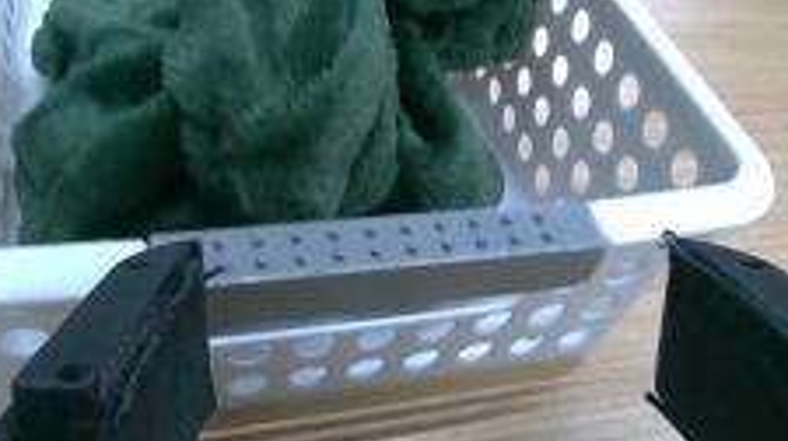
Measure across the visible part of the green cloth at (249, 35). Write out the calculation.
Physical span ≈ 14.5 cm
Endpoints: (36, 35), (527, 35)
Span in the image = 527 - 36 = 491 px
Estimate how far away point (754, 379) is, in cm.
8.1
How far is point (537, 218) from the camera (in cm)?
13.8
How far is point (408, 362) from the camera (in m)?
0.18
